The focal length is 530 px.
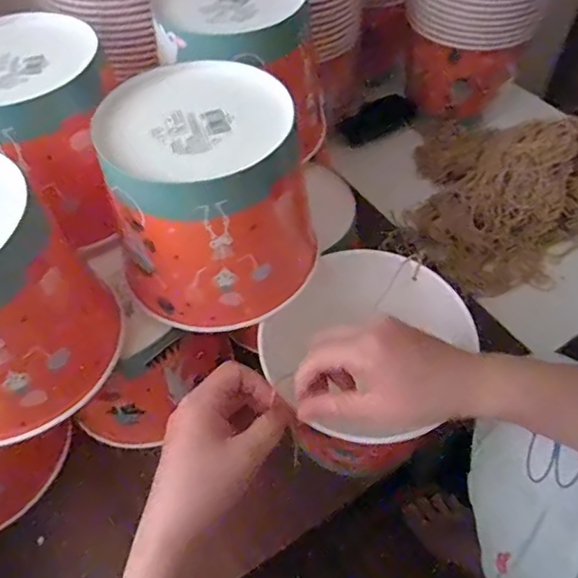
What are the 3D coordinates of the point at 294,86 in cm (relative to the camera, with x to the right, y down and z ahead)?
(0.5, -17.9, 46.7)

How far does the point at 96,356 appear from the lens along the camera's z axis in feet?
1.242

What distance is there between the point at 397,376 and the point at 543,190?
0.416 m

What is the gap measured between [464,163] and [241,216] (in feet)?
1.478

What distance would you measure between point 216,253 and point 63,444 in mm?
260

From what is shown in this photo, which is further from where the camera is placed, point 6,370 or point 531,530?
point 531,530

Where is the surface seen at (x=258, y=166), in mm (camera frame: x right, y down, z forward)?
(-18, -74, 321)

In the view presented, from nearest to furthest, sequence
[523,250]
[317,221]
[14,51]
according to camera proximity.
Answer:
1. [14,51]
2. [317,221]
3. [523,250]

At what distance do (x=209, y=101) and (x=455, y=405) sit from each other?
25.9cm

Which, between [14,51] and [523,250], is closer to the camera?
[14,51]

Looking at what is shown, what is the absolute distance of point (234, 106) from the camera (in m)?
0.363

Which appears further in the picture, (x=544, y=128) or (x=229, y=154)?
(x=544, y=128)

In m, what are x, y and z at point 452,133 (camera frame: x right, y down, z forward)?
(0.221, -0.210, 0.713)

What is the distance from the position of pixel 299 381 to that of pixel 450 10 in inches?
23.40

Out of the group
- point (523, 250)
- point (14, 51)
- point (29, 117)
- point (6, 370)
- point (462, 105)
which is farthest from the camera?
point (462, 105)

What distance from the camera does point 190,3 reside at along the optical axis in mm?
452

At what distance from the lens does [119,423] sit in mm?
464

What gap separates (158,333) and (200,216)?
126mm

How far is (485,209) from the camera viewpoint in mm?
612

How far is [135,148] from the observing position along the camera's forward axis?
337mm

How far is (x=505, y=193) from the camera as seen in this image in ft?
2.007

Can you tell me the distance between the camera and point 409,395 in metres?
0.317

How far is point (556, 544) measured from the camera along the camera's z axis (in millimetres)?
384
